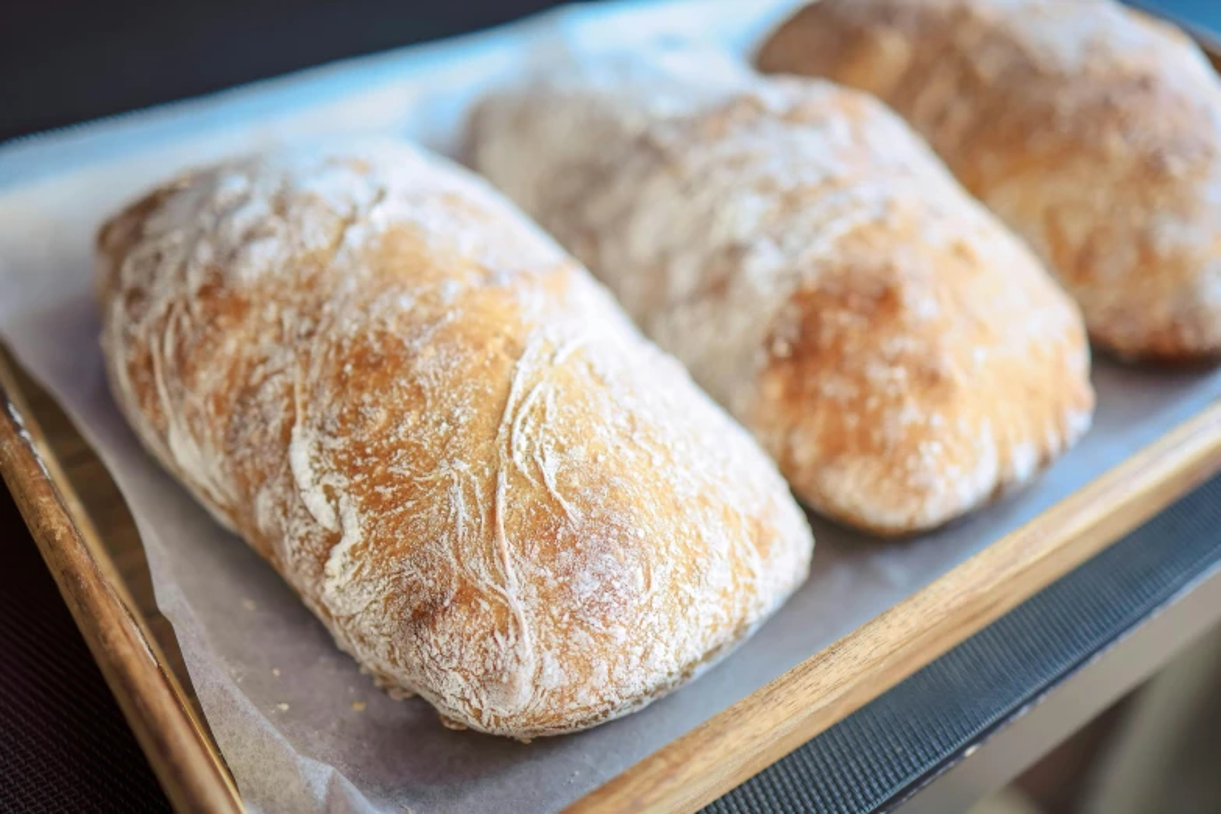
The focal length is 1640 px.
Say whether the crusty bread loaf seen at (442, 435) is located less than 500 mm from the camera that shot this. Return a boolean.
True
Say whether the surface at (724, 139) is located less than 850 mm from the camera that shot this. Return a boolean.
True
Say whether the surface at (605, 618) is located less than 830 mm from the camera that shot this. Return a boolean.
True
Say whether the surface at (354, 240) is located less than 300 mm from the camera that shot this. Return a boolean.
False
Say whether the surface at (89, 198) is located less than 1000 mm from the camera that shot this. Return a boolean.
True
What's the straight distance from the crusty bread loaf seen at (442, 435) over to the surface at (354, 240)? [millimeters] Just the number.
74
Kindly provide the distance between the surface at (89, 198) and the surface at (605, 618). [millimeters] Just the number.
264
